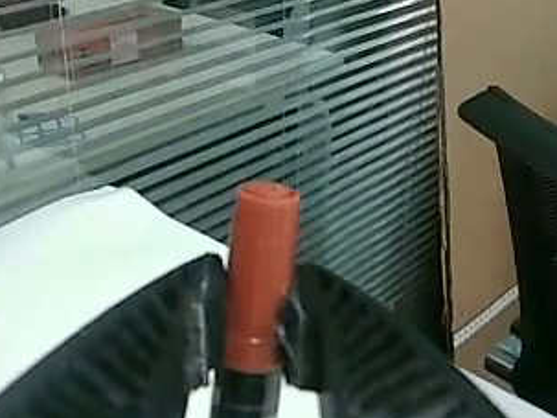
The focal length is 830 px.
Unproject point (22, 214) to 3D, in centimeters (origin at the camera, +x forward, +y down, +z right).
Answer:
(83.0, 0.5, -25.4)

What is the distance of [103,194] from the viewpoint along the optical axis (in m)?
0.832

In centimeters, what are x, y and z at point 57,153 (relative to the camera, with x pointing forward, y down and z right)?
(85.3, -5.7, -22.7)

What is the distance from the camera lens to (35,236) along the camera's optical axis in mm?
760

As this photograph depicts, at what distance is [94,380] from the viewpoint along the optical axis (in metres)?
0.105

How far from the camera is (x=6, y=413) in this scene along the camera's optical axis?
9.8 cm

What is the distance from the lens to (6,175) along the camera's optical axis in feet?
2.670

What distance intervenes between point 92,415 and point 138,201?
73.2 centimetres

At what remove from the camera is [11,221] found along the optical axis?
822 millimetres

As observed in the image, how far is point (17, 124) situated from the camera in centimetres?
80.9

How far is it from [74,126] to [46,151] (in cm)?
4.1

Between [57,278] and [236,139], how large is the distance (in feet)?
1.340

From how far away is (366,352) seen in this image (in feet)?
0.367

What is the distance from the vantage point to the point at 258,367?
134mm

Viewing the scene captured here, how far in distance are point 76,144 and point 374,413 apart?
806 millimetres

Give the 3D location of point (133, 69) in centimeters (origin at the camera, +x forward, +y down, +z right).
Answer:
(90.1, -15.3, -15.9)
